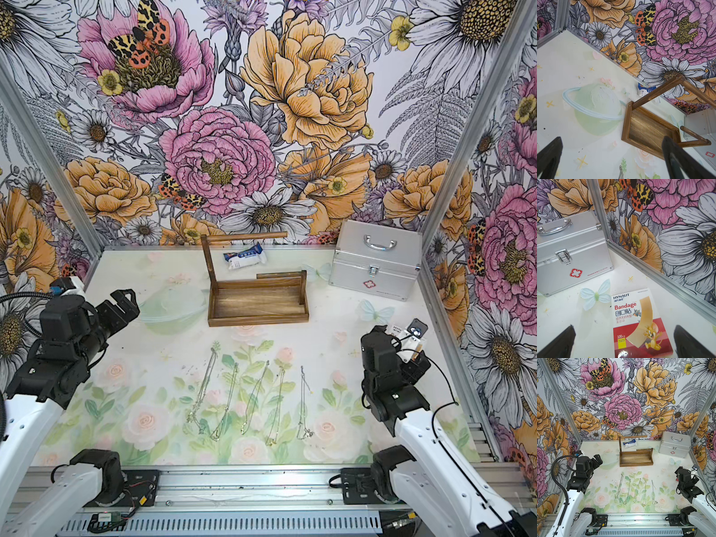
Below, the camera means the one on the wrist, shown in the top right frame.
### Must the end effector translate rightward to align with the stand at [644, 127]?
yes

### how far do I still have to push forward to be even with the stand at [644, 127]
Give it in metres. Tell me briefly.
0.261 m from the fingertips.

